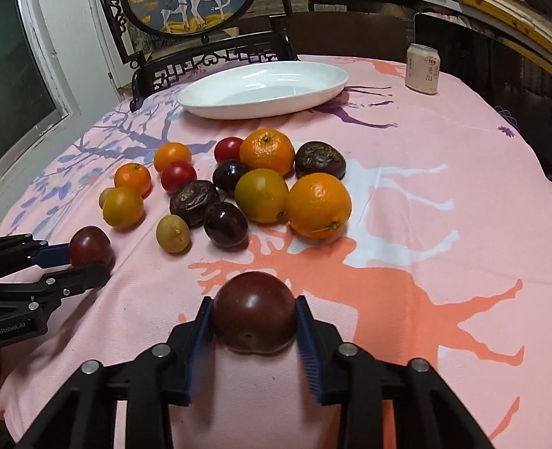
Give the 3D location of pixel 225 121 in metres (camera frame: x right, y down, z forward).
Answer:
(-0.063, -0.135, 0.299)

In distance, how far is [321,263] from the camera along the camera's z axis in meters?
0.149

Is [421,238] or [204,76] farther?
[204,76]

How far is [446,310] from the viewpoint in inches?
4.48

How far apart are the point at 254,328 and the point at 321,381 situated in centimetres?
4.1

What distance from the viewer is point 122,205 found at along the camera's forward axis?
173 mm

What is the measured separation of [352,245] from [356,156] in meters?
0.104

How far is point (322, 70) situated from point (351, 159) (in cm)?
25.0

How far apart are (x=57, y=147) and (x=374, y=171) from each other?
1440mm

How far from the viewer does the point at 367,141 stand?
23.4cm

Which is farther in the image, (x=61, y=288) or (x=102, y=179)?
(x=102, y=179)

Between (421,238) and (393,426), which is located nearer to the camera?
(393,426)

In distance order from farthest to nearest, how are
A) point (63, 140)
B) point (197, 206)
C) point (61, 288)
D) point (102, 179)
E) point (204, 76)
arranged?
point (63, 140) > point (204, 76) > point (102, 179) > point (197, 206) > point (61, 288)

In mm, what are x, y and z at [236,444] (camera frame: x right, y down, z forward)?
(-16, 102, 81)

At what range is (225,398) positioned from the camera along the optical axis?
0.097 meters

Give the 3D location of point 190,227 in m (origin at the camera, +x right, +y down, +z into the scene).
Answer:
(-0.065, 0.002, 0.180)

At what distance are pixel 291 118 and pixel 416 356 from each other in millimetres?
270

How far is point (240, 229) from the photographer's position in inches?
5.97

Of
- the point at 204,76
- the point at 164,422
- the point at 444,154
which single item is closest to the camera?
the point at 164,422

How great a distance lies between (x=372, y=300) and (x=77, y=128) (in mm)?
1512

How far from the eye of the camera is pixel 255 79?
402 millimetres

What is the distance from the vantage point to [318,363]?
72 millimetres

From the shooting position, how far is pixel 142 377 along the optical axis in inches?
2.23
